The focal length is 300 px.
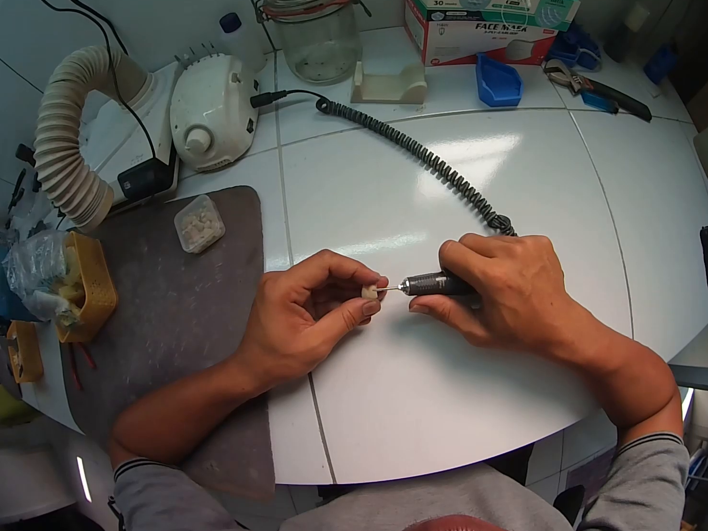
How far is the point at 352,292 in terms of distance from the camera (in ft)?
0.902

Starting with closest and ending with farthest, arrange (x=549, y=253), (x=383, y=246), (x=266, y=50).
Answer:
(x=549, y=253), (x=383, y=246), (x=266, y=50)

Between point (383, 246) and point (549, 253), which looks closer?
point (549, 253)

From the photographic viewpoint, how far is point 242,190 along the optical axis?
0.318m

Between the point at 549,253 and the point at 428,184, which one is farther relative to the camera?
the point at 428,184

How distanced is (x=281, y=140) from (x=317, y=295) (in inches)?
7.64

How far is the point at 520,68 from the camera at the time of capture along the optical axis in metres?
0.315

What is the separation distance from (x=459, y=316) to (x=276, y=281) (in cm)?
15.1

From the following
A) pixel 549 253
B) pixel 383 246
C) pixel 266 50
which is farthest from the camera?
pixel 266 50

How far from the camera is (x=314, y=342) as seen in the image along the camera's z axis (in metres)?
0.225

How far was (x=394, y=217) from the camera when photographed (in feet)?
0.980

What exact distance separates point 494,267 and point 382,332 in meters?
0.128

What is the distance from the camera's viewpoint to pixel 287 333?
0.223 m

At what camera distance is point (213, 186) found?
1.071 ft

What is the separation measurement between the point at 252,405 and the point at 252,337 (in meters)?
0.115

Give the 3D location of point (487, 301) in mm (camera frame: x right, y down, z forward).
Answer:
(102, 29, 209)

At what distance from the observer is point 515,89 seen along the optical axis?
0.296 meters

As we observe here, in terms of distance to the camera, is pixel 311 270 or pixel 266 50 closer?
pixel 311 270

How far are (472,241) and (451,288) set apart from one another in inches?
1.77

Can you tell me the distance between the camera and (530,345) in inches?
8.02

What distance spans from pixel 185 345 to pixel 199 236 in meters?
0.128

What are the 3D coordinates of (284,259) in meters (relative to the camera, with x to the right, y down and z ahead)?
(-0.073, -0.005, 0.304)

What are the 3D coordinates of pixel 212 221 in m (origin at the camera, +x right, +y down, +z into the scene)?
(-0.164, -0.049, 0.311)
